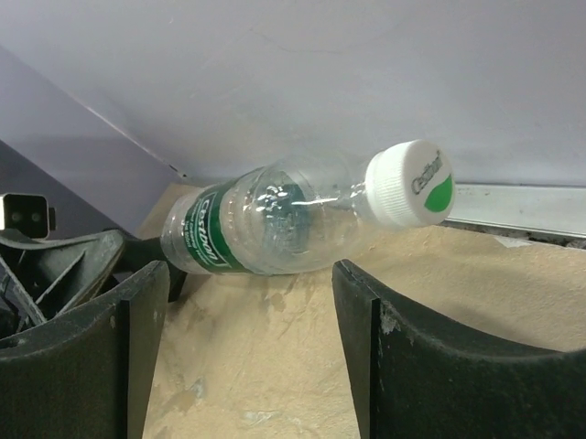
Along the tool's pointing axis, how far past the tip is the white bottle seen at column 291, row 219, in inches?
1.2 in.
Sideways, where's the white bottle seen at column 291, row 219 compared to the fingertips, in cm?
1.8 cm to the right.
